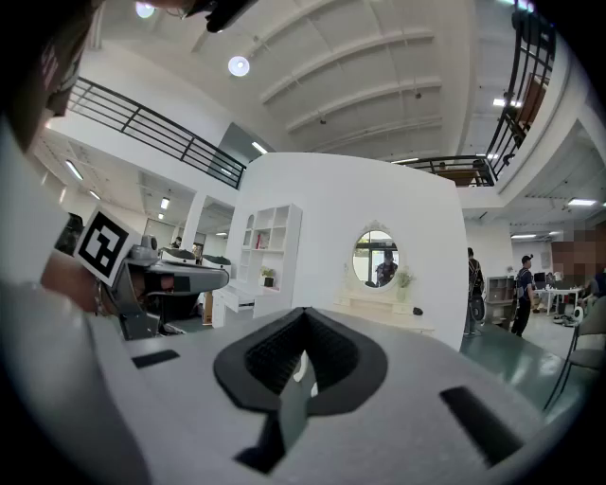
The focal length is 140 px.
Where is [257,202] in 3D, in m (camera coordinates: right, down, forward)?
(-0.955, -0.719, 2.697)

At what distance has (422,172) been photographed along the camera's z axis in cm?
120.3

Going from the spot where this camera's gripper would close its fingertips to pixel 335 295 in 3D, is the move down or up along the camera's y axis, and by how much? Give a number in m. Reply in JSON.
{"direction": "down", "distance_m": 0.493}

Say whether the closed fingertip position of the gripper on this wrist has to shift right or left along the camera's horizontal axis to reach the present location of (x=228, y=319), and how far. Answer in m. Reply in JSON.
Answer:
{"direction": "left", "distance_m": 0.942}

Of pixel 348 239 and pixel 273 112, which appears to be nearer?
pixel 348 239

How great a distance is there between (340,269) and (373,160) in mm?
1400

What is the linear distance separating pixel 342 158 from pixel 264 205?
1535 millimetres

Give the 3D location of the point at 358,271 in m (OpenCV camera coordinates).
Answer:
(0.534, 0.332, 1.362)

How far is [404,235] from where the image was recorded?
1182 millimetres

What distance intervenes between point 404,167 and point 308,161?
4.796 feet

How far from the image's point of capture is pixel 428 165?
2.62m

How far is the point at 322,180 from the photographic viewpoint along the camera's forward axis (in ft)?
6.29

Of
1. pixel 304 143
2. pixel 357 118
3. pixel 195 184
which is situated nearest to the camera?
pixel 195 184

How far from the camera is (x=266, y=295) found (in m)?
1.40

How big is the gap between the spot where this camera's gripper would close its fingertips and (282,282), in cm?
158.4

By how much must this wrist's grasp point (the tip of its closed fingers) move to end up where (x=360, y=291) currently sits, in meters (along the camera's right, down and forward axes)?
(0.541, 0.461, 1.178)

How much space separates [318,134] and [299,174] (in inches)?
152.37

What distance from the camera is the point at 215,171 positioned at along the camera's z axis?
9.754ft

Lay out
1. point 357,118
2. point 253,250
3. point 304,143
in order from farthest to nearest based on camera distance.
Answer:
point 304,143 → point 357,118 → point 253,250

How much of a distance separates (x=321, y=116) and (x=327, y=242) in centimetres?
480.1

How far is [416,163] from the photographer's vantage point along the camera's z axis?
9.569 ft

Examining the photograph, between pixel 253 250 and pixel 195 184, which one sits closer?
pixel 253 250

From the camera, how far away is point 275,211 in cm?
194.4

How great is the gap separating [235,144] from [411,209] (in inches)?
204.97

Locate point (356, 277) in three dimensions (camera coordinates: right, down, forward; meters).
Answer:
(0.509, 0.384, 1.343)

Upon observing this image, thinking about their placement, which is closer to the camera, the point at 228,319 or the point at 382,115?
the point at 228,319

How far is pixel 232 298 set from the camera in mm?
1220
